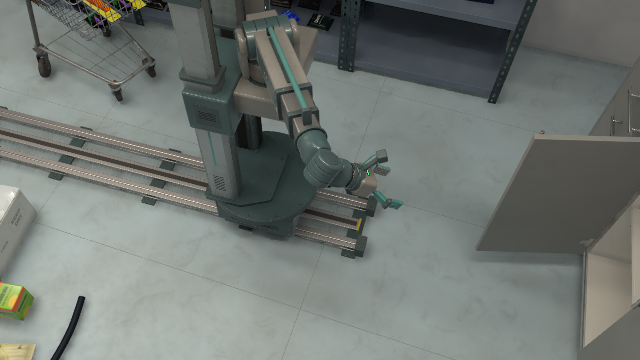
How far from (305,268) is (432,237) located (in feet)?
1.818

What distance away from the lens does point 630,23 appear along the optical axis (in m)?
2.869

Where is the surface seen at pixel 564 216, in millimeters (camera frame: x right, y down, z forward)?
(852, 127, 2063)

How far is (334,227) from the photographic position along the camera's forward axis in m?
2.515

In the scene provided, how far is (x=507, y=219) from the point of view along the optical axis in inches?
82.25

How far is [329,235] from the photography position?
2448 mm

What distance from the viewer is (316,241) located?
2459 millimetres

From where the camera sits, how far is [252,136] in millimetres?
2331

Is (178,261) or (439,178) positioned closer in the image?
(178,261)

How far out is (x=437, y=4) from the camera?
256.2 cm

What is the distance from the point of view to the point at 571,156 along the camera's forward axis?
176.9 centimetres

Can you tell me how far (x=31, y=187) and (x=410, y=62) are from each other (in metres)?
1.855

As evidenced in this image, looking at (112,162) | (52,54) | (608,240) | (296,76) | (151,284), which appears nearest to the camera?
(296,76)

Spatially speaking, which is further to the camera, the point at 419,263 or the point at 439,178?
the point at 439,178

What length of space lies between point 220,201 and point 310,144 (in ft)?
3.232

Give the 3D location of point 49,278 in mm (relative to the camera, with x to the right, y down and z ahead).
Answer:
(-1079, 393, 2361)

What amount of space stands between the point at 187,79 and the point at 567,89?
2.054 meters

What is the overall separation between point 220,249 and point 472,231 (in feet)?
3.493

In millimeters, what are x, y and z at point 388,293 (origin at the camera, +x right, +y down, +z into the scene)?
(273, 452, 2354)

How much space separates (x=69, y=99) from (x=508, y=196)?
82.85 inches

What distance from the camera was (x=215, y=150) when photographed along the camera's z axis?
2.028m

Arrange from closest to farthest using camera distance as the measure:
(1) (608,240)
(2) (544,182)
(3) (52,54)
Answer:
(2) (544,182), (1) (608,240), (3) (52,54)

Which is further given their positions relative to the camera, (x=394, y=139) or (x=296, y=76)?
(x=394, y=139)
